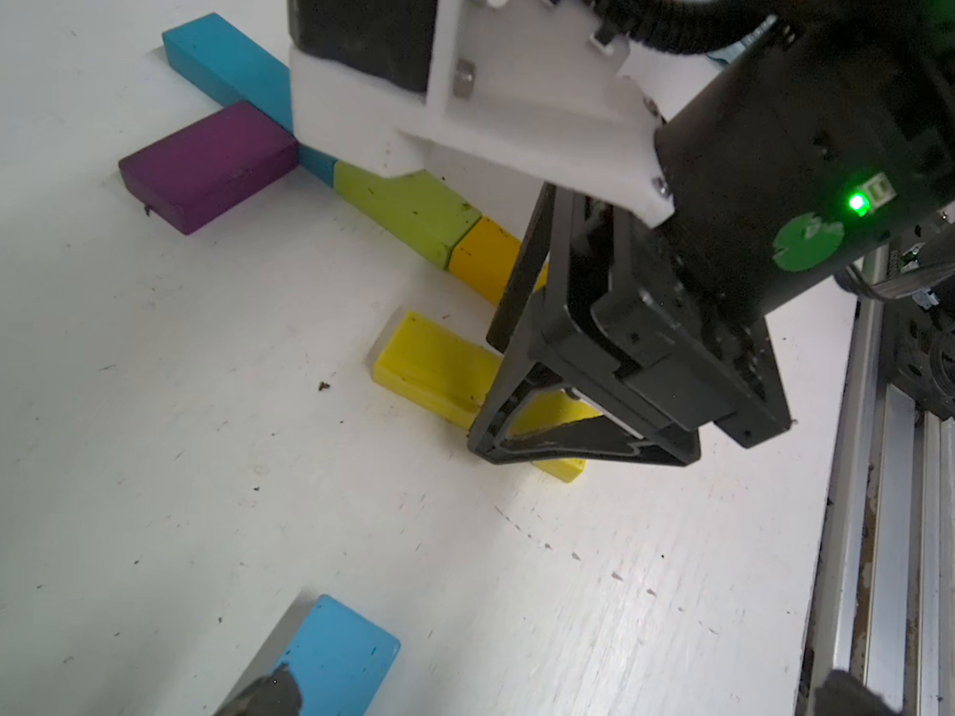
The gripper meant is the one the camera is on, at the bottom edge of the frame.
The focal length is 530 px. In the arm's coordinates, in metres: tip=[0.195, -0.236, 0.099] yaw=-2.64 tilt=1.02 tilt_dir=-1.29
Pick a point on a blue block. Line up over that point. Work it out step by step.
Blue block: pixel (338, 670)
Where the gripper would land: (457, 707)
Error right in the image ≈ -0.038 m
Error up in the image ≈ 0.008 m
Image right, in the arm's axes = (cos(yaw), sin(yaw)) = (cos(-2.64), sin(-2.64)) = (-0.877, -0.481)
Image up, in the arm's axes = (-sin(yaw), cos(yaw)) = (0.481, -0.877)
Move = error right × image right + error up × image up = -0.038 × (-0.877, -0.481) + 0.008 × (0.481, -0.877) = (0.037, 0.011) m
New position = tip + move = (0.195, -0.236) + (0.037, 0.011) = (0.232, -0.225) m
Length of the move = √(0.037² + 0.011²) = 0.039 m
Lined up before the move (within 0.02 m)? 0.039 ≥ 0.02, so no
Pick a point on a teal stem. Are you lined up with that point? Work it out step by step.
Teal stem: pixel (224, 63)
Where the gripper would land: (457, 707)
Error right in the image ≈ -0.128 m
Error up in the image ≈ 0.233 m
Image right, in the arm's axes = (cos(yaw), sin(yaw)) = (cos(-2.64), sin(-2.64)) = (-0.877, -0.481)
Image up, in the arm's axes = (-sin(yaw), cos(yaw)) = (0.481, -0.877)
Move = error right × image right + error up × image up = -0.128 × (-0.877, -0.481) + 0.233 × (0.481, -0.877) = (0.224, -0.143) m
New position = tip + move = (0.195, -0.236) + (0.224, -0.143) = (0.419, -0.379) m
Length of the move = √(0.224² + (-0.143)²) = 0.266 m
Lined up (within 0.02 m)? 0.266 ≥ 0.02, so no
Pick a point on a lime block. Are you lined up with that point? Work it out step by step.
Lime block: pixel (409, 212)
Where the gripper would land: (457, 707)
Error right in the image ≈ -0.040 m
Error up in the image ≈ 0.181 m
Image right, in the arm's axes = (cos(yaw), sin(yaw)) = (cos(-2.64), sin(-2.64)) = (-0.877, -0.481)
Image up, in the arm's axes = (-sin(yaw), cos(yaw)) = (0.481, -0.877)
Move = error right × image right + error up × image up = -0.040 × (-0.877, -0.481) + 0.181 × (0.481, -0.877) = (0.122, -0.139) m
New position = tip + move = (0.195, -0.236) + (0.122, -0.139) = (0.317, -0.375) m
Length of the move = √(0.122² + (-0.139)²) = 0.185 m
Lined up (within 0.02 m)? 0.185 ≥ 0.02, so no
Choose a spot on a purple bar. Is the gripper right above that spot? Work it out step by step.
Purple bar: pixel (207, 165)
Where the gripper would land: (457, 707)
Error right in the image ≈ -0.118 m
Error up in the image ≈ 0.175 m
Image right, in the arm's axes = (cos(yaw), sin(yaw)) = (cos(-2.64), sin(-2.64)) = (-0.877, -0.481)
Image up, in the arm's axes = (-sin(yaw), cos(yaw)) = (0.481, -0.877)
Move = error right × image right + error up × image up = -0.118 × (-0.877, -0.481) + 0.175 × (0.481, -0.877) = (0.188, -0.097) m
New position = tip + move = (0.195, -0.236) + (0.188, -0.097) = (0.383, -0.333) m
Length of the move = √(0.188² + (-0.097)²) = 0.212 m
Lined up (within 0.02 m)? 0.212 ≥ 0.02, so no
